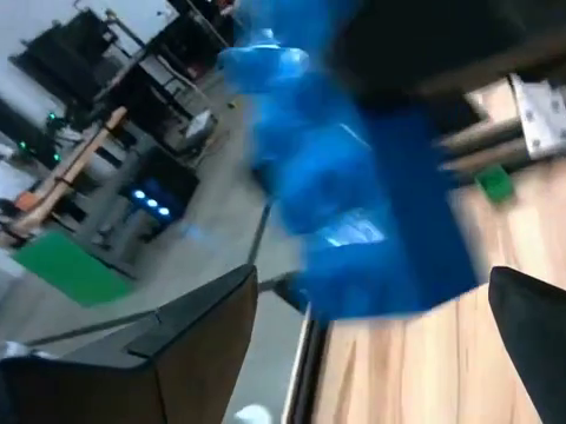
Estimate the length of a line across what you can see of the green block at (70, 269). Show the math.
Real span ≈ 73.0 cm
Opposite edges: (32, 241), (111, 301)
Span in the image = √((111 − 32)² + (301 − 241)²) = 99 px
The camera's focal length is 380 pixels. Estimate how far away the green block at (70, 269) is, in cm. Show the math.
Distance from the camera = focal length × real span / span in the image = 380 × 73.0 / 99 = 280.2 cm
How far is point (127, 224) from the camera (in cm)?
338.1
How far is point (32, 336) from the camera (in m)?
3.597
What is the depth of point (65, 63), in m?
3.335
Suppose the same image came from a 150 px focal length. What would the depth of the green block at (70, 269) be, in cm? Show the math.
Distance from the camera = focal length × real span / span in the image = 150 × 73.0 / 99 = 110.6 cm
